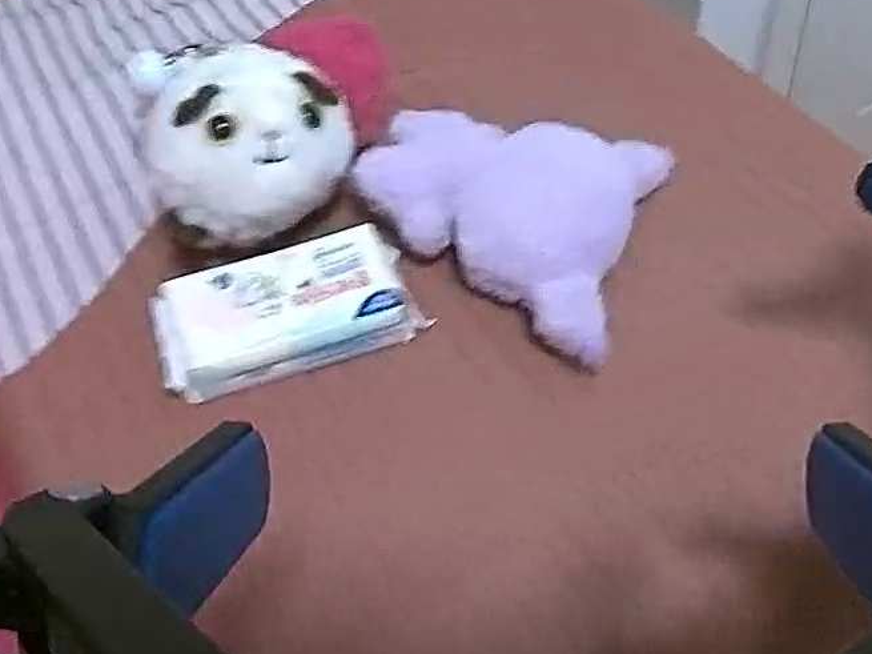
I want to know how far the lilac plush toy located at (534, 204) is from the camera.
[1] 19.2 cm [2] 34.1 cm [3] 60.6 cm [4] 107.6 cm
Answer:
2
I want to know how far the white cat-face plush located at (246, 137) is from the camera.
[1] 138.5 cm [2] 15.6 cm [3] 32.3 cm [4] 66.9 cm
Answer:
3
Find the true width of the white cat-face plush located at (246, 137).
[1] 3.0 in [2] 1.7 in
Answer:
1
